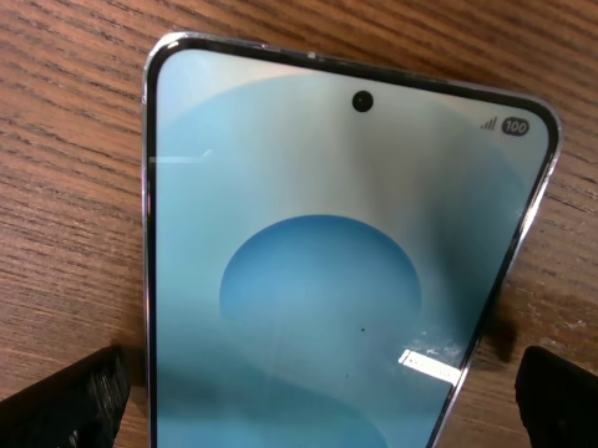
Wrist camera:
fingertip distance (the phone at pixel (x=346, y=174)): 47 mm.
